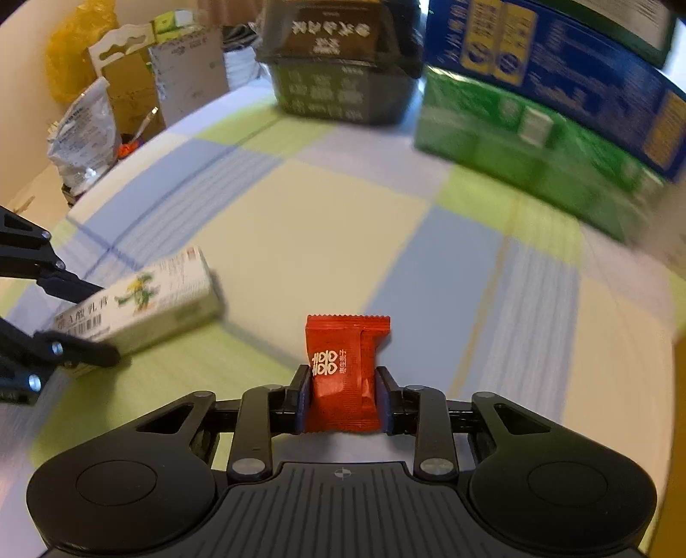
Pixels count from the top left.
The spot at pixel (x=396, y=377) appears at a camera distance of 17.2 centimeters.
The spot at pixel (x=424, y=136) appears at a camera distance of 28.8 centimeters.
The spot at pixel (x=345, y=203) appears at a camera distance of 25.4 centimeters.
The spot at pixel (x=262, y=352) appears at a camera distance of 18.0 centimeters.
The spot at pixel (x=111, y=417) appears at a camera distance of 14.8 centimeters.
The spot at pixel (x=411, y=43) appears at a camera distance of 24.6 centimeters.
